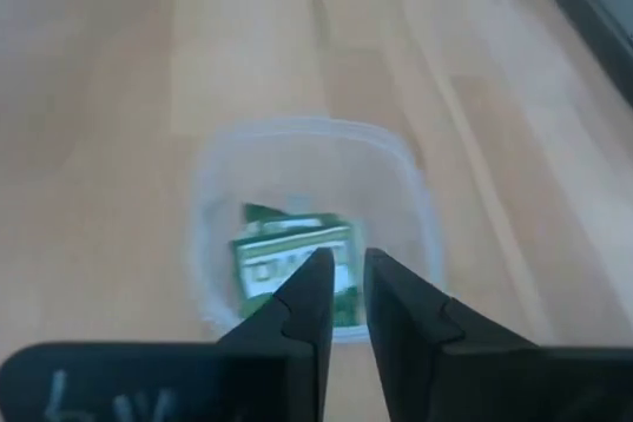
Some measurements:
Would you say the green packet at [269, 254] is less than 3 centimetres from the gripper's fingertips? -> no
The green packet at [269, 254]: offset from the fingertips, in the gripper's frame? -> 2.8 centimetres to the left, 2.3 centimetres down and 5.9 centimetres forward
